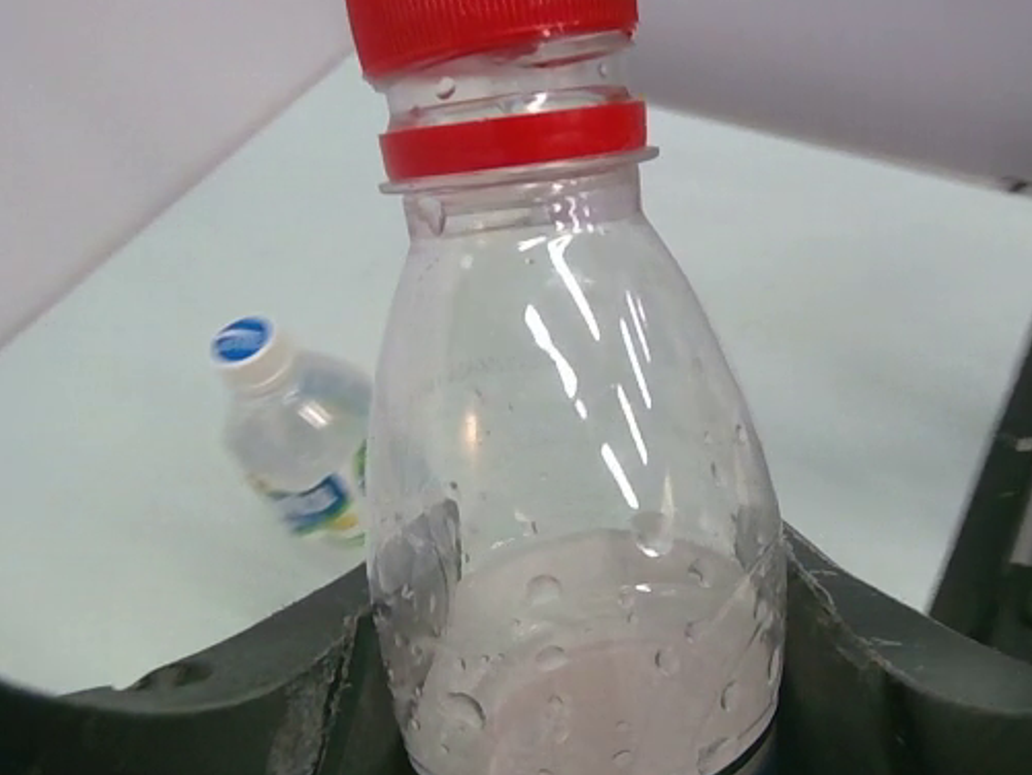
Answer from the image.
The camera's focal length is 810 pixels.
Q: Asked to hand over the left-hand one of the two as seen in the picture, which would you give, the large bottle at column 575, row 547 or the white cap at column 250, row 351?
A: the white cap
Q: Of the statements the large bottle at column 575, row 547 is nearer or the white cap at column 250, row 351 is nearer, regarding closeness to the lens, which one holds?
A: the large bottle is nearer
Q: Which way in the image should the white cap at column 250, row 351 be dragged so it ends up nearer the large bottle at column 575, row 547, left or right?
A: right
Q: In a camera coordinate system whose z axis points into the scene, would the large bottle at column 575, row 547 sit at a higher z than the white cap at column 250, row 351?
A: no
